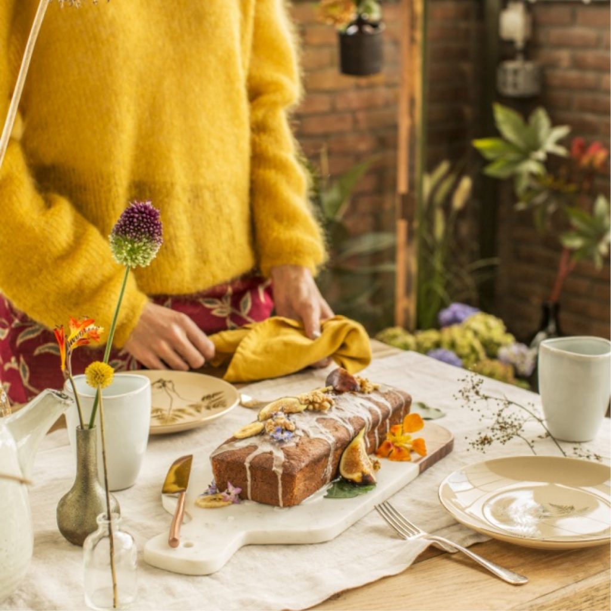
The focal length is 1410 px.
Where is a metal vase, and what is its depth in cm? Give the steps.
Pixel: (83, 492)
Opposite edges: (77, 543), (91, 429)
Apparent size = √((91 − 77)² + (543 − 429)²) = 115 px
Physical size ≈ 12.0 cm
Distance = focal length × physical size / apparent size = 1410 × 12.0 / 115 = 147.1 cm
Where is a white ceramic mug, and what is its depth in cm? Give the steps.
Pixel: (117, 425)
Opposite edges: (116, 375), (126, 487)
Apparent size = √((126 − 116)² + (487 − 375)²) = 112 px
Physical size ≈ 12.6 cm
Distance = focal length × physical size / apparent size = 1410 × 12.6 / 112 = 158.6 cm
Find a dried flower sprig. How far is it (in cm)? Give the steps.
Pixel: (505, 419)
Opposite edges: (455, 395), (601, 459)
Apparent size = √((601 − 455)² + (459 − 395)²) = 159 px
Physical size ≈ 20.2 cm
Distance = focal length × physical size / apparent size = 1410 × 20.2 / 159 = 179.1 cm
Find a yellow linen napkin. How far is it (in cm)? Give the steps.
Pixel: (288, 348)
Opposite edges: (215, 355), (369, 342)
Apparent size = √((369 − 215)² + (355 − 342)²) = 155 px
Physical size ≈ 21.6 cm
Distance = focal length × physical size / apparent size = 1410 × 21.6 / 155 = 196.5 cm
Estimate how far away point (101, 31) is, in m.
1.89
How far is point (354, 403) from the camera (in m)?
1.68
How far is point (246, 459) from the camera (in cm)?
154.0
